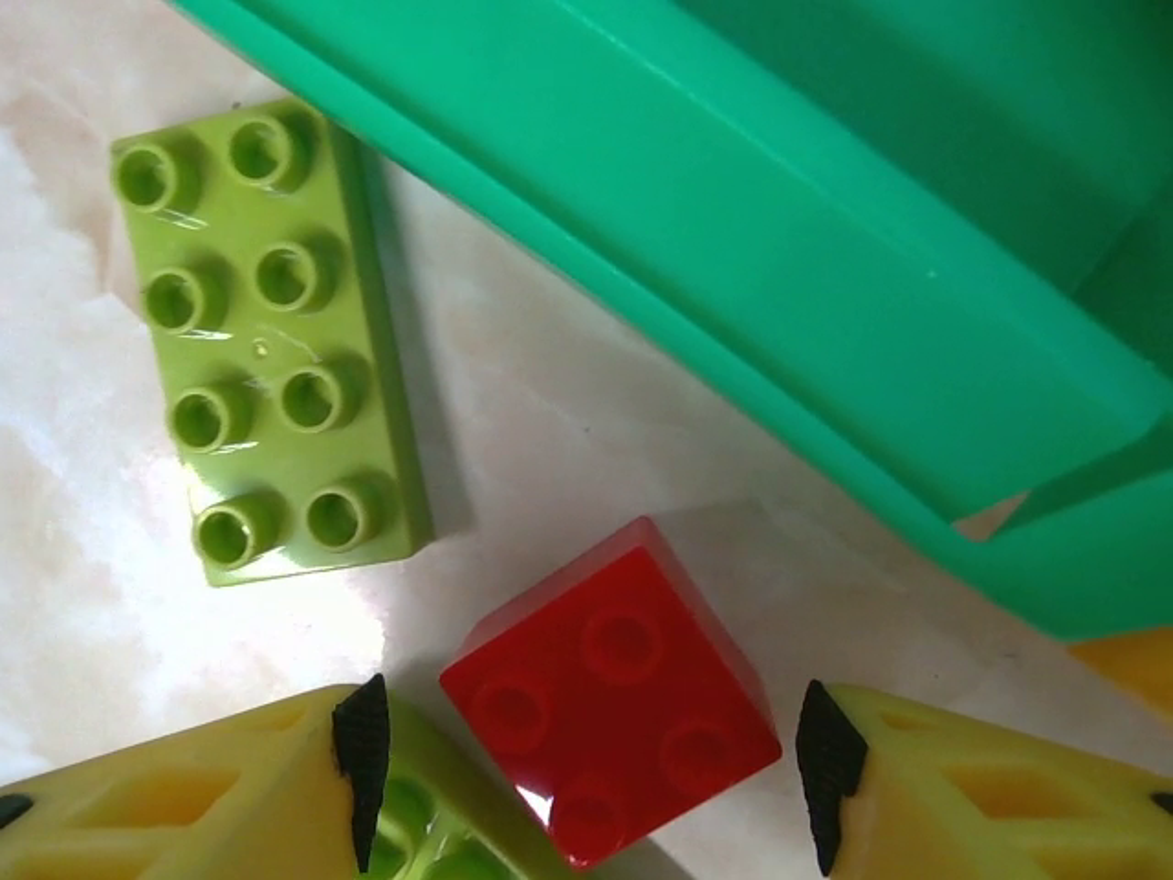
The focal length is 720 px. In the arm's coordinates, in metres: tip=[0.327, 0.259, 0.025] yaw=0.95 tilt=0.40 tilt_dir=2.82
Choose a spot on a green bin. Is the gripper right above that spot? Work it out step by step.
Green bin: pixel (770, 220)
Going straight down, the gripper lands at: (591, 720)
Error right in the image ≈ 0.018 m
Error up in the image ≈ 0.056 m
Image right, in the arm's axes = (cos(yaw), sin(yaw)) = (cos(0.95), sin(0.95)) = (0.582, 0.813)
Image up, in the arm's axes = (-sin(yaw), cos(yaw)) = (-0.813, 0.582)
Move = error right × image right + error up × image up = 0.018 × (0.582, 0.813) + 0.056 × (-0.813, 0.582) = (-0.035, 0.047) m
Goal = tip + move = (0.327, 0.259) + (-0.035, 0.047) = (0.292, 0.306) m
Distance to move = √((-0.035)² + 0.047²) = 0.059 m
Lined up (within 0.02 m)? 0.059 ≥ 0.02, so no
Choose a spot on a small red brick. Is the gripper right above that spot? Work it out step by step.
Small red brick: pixel (614, 688)
Going straight down, the gripper lands at: (591, 720)
Error right in the image ≈ 0.003 m
Error up in the image ≈ 0.006 m
Image right, in the arm's axes = (cos(yaw), sin(yaw)) = (cos(0.95), sin(0.95)) = (0.582, 0.813)
Image up, in the arm's axes = (-sin(yaw), cos(yaw)) = (-0.813, 0.582)
Move = error right × image right + error up × image up = 0.003 × (0.582, 0.813) + 0.006 × (-0.813, 0.582) = (-0.003, 0.006) m
Goal = tip + move = (0.327, 0.259) + (-0.003, 0.006) = (0.324, 0.265) m
Distance to move = √((-0.003)² + 0.006²) = 0.007 m
Lined up (within 0.02 m)? 0.007 < 0.02, so yes
